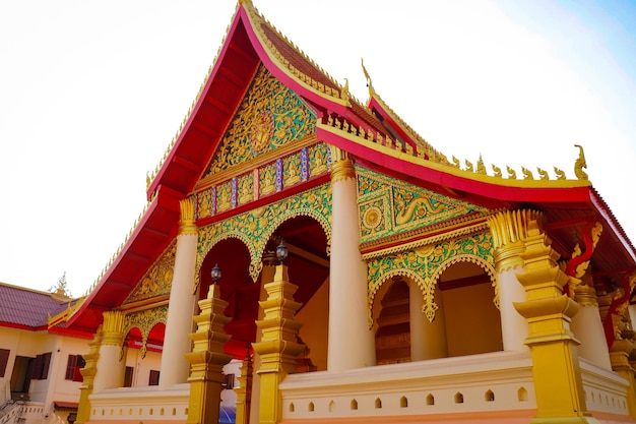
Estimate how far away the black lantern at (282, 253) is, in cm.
725.8
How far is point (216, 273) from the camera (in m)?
8.11
